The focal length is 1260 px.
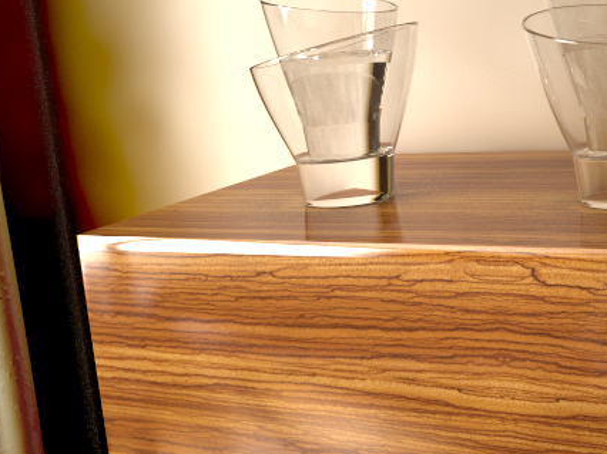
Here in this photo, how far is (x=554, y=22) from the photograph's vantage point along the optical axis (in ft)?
3.19

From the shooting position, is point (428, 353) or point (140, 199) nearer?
point (428, 353)

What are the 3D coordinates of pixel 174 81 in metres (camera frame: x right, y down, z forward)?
(-0.16, -0.18, 1.60)

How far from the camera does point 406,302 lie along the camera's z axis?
0.95 metres

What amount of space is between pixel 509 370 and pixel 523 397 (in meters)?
0.02

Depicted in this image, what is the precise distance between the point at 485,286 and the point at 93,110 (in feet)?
2.95

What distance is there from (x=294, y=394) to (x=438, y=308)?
164mm

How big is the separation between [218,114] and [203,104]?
3 centimetres

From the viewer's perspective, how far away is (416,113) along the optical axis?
1416 millimetres

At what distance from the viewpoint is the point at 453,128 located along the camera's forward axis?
4.57 ft

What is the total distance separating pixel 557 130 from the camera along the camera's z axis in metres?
1.33

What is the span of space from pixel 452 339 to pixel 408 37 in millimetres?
292

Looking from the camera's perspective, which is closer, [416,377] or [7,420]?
[416,377]

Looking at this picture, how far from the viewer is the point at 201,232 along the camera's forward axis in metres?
1.08

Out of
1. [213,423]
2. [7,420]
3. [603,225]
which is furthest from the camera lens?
[7,420]

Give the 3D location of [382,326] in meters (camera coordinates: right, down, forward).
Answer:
(0.06, 0.08, 0.97)

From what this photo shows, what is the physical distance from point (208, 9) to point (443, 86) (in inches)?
13.0

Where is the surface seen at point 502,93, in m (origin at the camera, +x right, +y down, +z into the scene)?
(0.21, -0.14, 1.35)

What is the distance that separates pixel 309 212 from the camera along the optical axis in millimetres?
1112

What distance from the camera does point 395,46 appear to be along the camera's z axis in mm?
1078

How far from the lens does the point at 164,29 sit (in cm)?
159

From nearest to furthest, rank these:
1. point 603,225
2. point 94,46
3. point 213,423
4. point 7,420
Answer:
1. point 603,225
2. point 213,423
3. point 7,420
4. point 94,46

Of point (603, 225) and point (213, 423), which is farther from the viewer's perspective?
point (213, 423)
